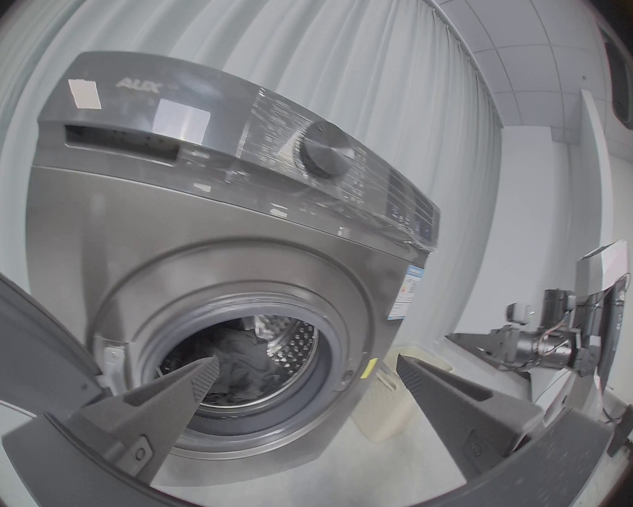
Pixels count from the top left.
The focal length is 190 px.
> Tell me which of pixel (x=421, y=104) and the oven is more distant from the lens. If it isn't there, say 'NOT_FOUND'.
NOT_FOUND
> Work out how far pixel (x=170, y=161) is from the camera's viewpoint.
Depth: 12.1 centimetres.
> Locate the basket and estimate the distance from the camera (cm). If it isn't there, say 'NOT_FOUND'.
(x=384, y=401), 56.7 centimetres
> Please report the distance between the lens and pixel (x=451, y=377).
5.9 centimetres from the camera.
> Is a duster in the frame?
no
